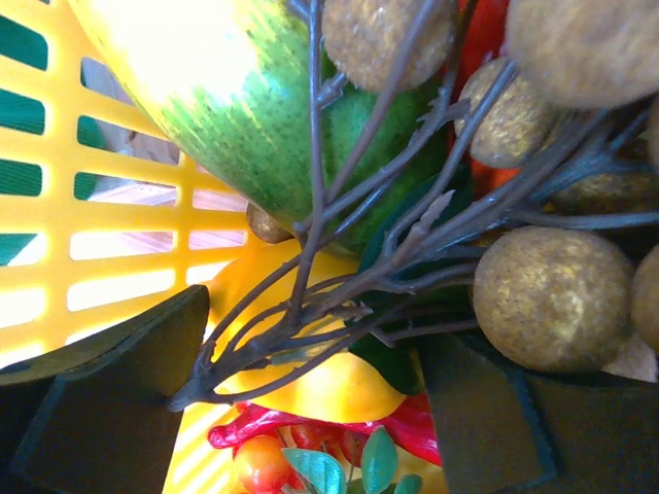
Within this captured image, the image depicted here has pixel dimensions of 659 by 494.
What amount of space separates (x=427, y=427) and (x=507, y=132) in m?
0.13

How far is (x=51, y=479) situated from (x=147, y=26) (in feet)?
0.28

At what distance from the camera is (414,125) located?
0.09m

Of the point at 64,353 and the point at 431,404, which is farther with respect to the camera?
the point at 431,404

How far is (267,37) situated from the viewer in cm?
7.8

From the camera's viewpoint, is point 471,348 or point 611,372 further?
point 471,348

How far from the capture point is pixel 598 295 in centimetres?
6.0

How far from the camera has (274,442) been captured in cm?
19.4

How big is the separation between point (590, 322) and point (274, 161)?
0.07 meters

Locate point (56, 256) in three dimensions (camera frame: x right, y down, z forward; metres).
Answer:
(-0.075, 0.003, 0.110)

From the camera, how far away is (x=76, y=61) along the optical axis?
0.372 ft

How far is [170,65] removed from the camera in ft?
0.27

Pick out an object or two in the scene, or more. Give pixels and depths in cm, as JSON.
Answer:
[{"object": "green-yellow fruit", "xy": [258, 114], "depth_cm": 8.5}, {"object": "yellow fruit", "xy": [330, 386], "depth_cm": 11.8}]

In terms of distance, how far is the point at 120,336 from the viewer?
0.09 metres

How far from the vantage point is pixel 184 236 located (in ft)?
0.51

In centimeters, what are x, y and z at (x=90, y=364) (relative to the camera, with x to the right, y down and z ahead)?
(-4.6, 2.4, 7.8)

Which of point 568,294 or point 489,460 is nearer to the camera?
point 568,294
